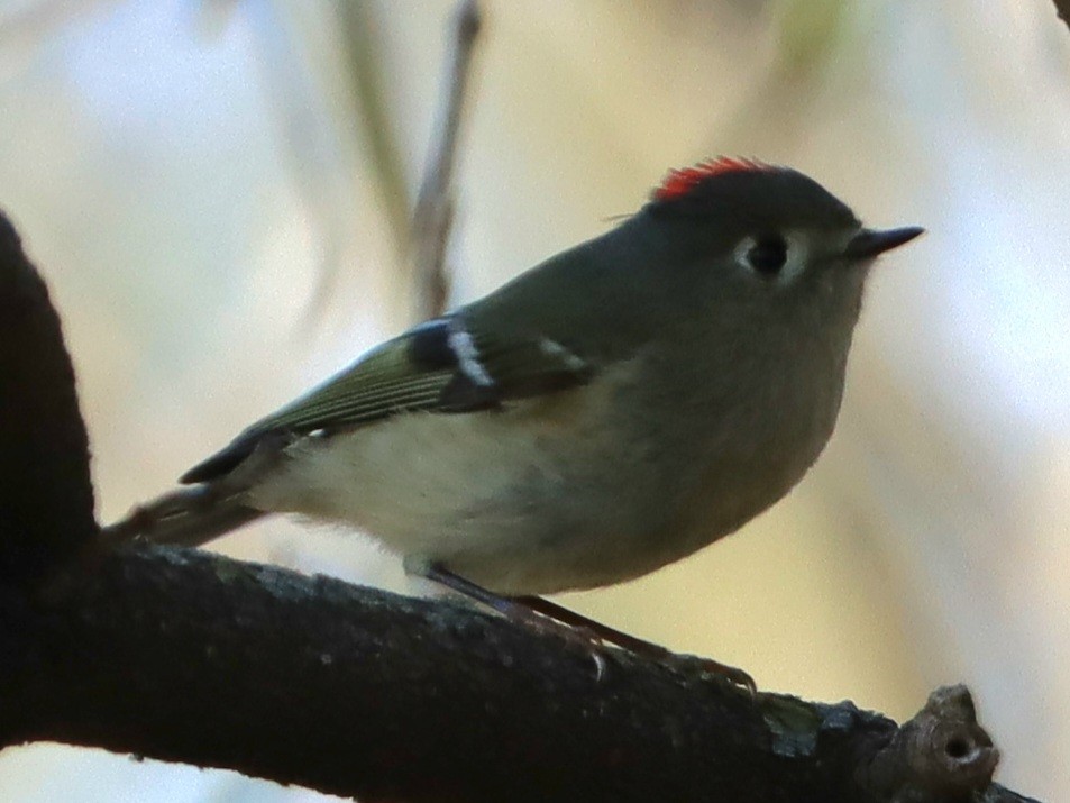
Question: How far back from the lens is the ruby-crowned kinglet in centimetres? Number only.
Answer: 22.1

